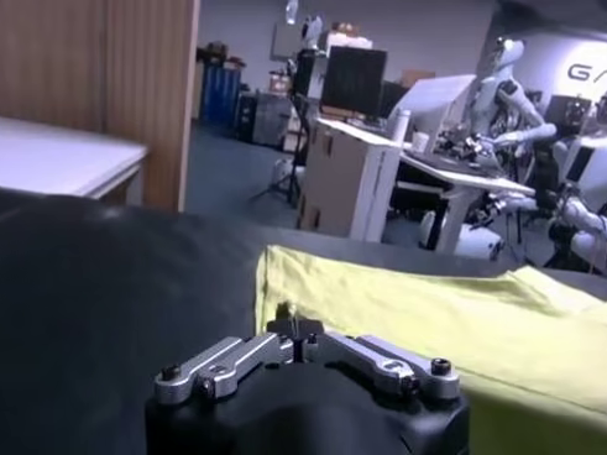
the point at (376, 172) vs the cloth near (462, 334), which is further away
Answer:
The point at (376, 172) is the more distant one.
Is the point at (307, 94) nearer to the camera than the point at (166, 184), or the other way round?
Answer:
The point at (166, 184) is closest.
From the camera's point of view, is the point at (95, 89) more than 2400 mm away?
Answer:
No
